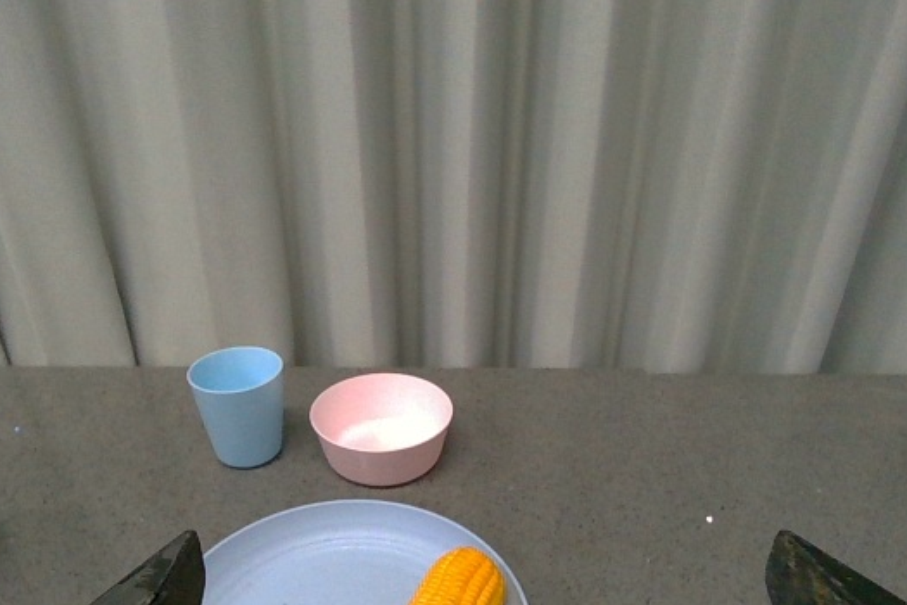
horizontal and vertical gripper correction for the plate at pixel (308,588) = 3.2 inches to the left, then 10.8 inches down
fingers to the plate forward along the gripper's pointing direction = 10.1 inches
